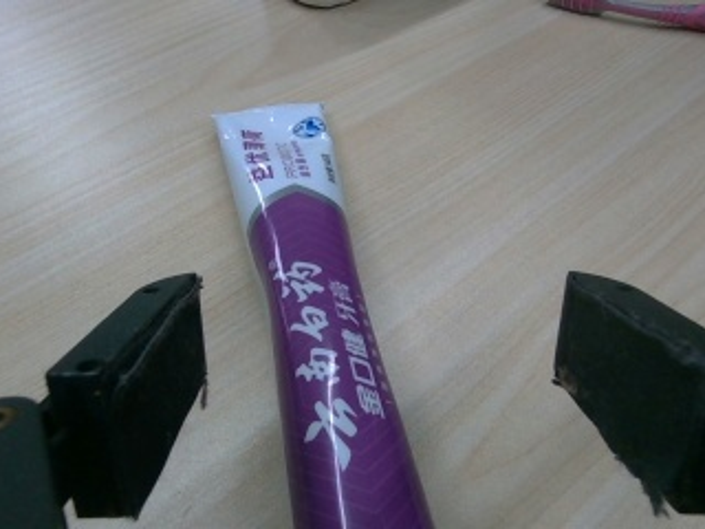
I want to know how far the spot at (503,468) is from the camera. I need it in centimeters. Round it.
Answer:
approximately 12 centimetres
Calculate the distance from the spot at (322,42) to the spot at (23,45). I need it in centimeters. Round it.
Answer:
approximately 15 centimetres
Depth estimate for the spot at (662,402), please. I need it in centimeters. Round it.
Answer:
approximately 7 centimetres
